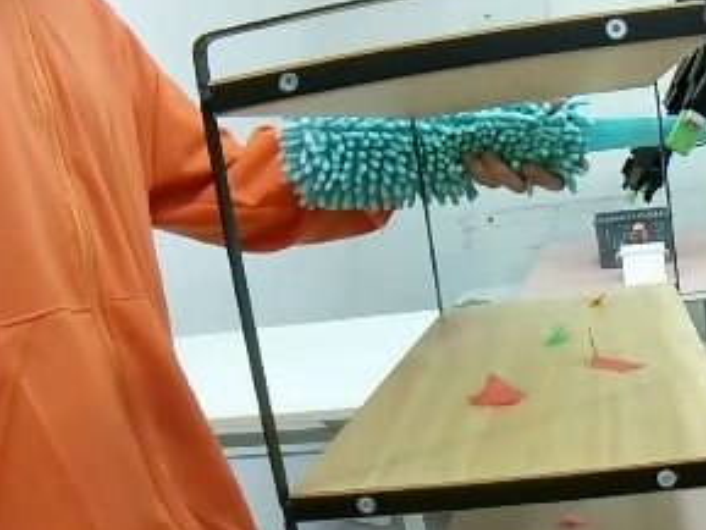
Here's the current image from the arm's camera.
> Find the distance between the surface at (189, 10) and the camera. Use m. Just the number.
2.523
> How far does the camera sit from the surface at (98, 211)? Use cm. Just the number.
61.2
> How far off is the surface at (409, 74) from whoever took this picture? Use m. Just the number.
0.341
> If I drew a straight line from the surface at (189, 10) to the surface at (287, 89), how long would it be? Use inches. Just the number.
91.6
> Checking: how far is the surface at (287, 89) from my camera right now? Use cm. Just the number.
34.7
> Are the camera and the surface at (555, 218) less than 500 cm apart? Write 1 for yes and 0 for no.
1
